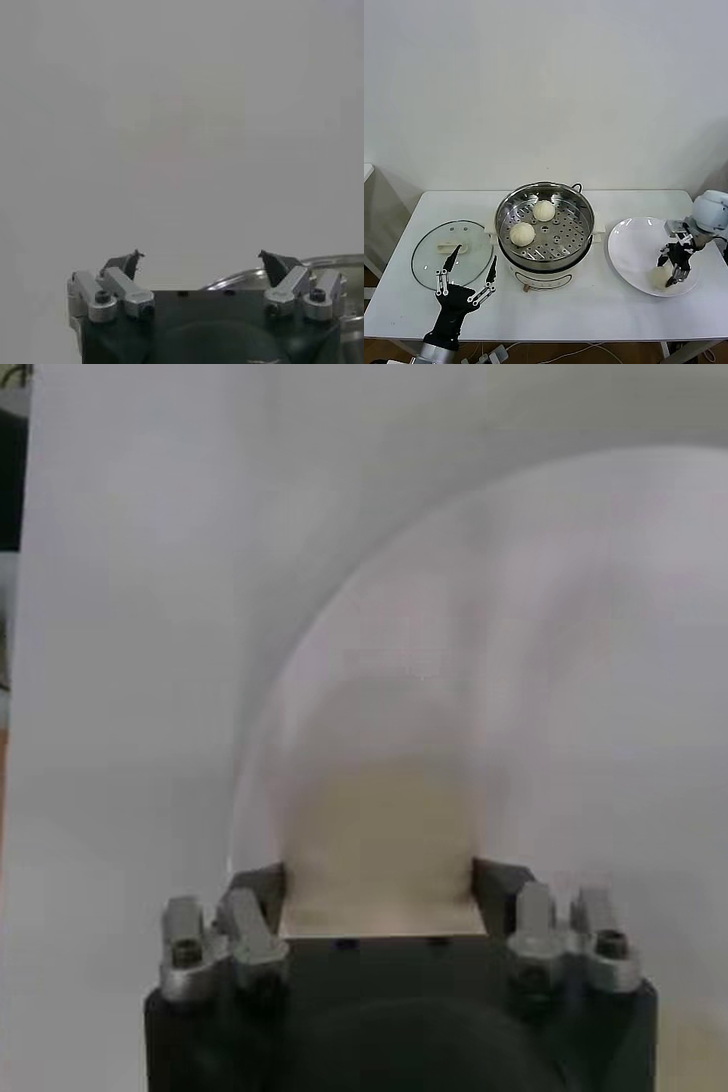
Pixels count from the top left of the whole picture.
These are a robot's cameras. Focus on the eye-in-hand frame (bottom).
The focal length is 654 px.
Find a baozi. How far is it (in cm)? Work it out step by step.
Location: (380, 839)
Endpoints: (284, 852), (473, 845)
Span in the image = √((473 - 284)² + (852 - 845)²) = 189 px
Actual span ≈ 7.2 cm
Distance from the camera = focal length × actual span / span in the image = 654 × 7.2 / 189 = 24.9 cm
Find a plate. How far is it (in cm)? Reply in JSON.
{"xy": [658, 701], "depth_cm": 25.0}
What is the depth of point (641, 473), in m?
0.238
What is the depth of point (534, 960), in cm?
14.8
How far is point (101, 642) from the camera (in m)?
0.279
